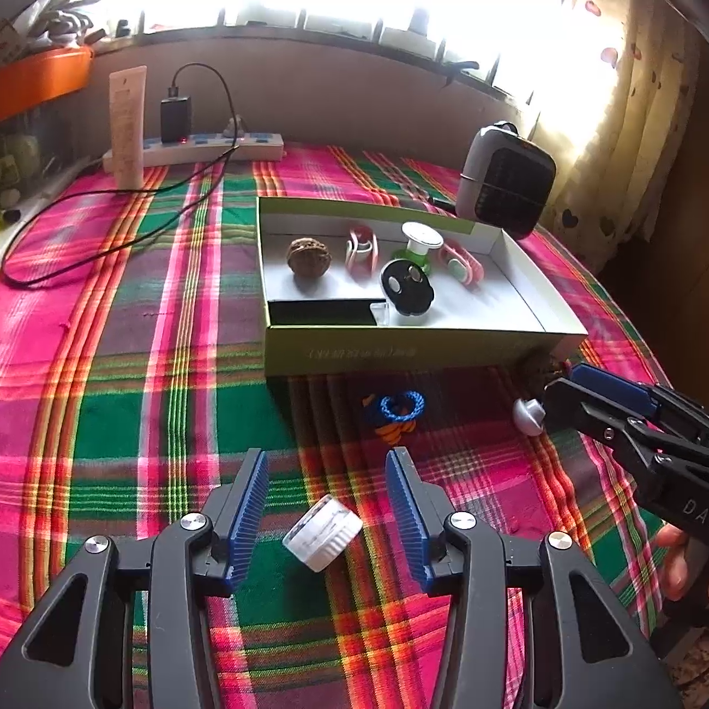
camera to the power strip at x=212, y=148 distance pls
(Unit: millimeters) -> 352 millimeters
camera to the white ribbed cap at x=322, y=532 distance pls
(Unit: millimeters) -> 107 millimeters
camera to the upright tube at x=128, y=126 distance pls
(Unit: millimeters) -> 231 millimeters
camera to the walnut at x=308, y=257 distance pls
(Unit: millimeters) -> 211 millimeters
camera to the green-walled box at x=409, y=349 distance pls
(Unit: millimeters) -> 174 millimeters
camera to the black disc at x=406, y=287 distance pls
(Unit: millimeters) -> 212 millimeters
